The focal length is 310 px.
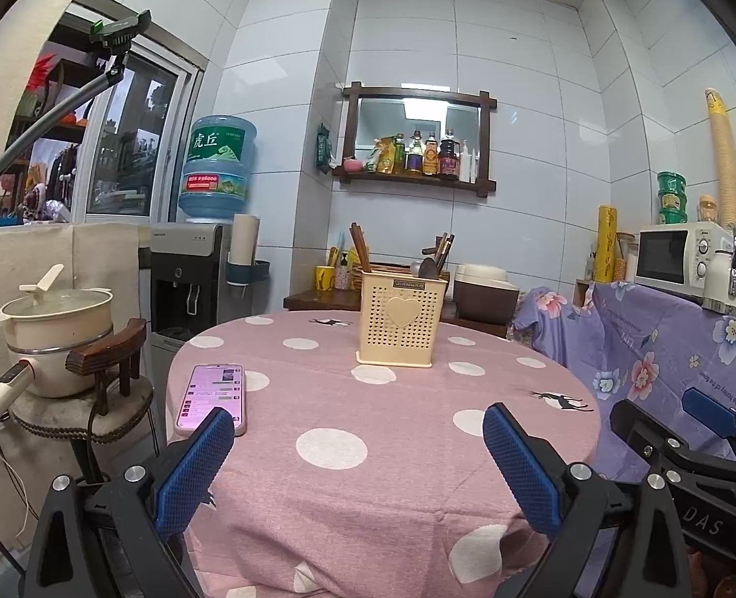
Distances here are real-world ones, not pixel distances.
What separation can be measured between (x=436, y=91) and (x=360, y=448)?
158.7 centimetres

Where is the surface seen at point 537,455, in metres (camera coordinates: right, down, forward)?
(0.050, 0.045, 0.073)

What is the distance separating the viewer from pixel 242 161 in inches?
38.78

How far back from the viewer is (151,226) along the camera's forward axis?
0.92 meters

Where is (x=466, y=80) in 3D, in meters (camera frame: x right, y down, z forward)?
(0.523, -1.154, 1.277)

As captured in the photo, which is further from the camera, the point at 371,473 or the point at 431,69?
the point at 431,69

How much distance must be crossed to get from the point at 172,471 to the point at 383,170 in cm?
143.9

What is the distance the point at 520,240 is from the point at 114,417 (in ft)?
5.32

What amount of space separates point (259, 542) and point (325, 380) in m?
0.27

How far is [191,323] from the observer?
0.96 meters

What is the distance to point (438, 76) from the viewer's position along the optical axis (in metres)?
1.30

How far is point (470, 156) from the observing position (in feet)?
4.22

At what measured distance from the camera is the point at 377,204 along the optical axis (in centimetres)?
146.2

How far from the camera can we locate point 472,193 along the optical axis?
137.4cm

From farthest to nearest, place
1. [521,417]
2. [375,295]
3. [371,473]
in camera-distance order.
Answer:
[375,295] > [521,417] > [371,473]

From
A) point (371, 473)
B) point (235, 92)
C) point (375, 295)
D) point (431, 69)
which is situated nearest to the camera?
point (371, 473)

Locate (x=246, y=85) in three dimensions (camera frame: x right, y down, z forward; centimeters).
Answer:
(-53.0, -97.6, 107.9)

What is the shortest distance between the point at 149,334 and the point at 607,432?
5.404 ft

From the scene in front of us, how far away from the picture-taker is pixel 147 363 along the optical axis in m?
0.98

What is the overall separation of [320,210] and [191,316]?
732 millimetres

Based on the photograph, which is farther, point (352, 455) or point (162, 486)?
point (352, 455)

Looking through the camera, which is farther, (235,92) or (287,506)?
(235,92)

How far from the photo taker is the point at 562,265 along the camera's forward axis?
1336mm
